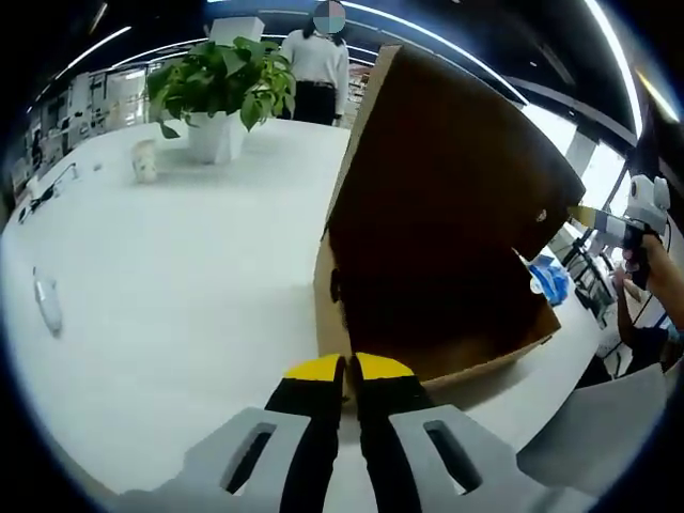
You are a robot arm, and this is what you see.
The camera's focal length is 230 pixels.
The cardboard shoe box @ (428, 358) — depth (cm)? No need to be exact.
21cm
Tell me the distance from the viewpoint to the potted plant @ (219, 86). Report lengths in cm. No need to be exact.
27cm
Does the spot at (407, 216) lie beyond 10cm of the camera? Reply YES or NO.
YES
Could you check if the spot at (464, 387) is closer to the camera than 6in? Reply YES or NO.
NO
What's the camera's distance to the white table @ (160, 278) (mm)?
199mm
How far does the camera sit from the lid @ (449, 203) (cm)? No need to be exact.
20cm
